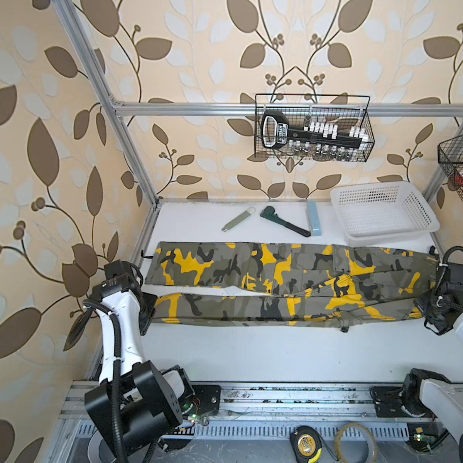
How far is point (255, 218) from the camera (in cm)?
117.7
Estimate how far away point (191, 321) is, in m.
0.787
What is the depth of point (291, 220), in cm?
115.6
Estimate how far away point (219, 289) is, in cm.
97.1
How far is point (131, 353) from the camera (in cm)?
43.8
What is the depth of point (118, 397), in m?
0.382
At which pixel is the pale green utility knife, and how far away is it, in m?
(237, 219), 1.164 m
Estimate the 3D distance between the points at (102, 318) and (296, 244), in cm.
71.1
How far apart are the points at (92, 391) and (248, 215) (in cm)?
84.0
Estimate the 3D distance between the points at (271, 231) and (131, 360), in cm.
75.4
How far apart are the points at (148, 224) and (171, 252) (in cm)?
24.4
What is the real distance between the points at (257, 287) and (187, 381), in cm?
36.9
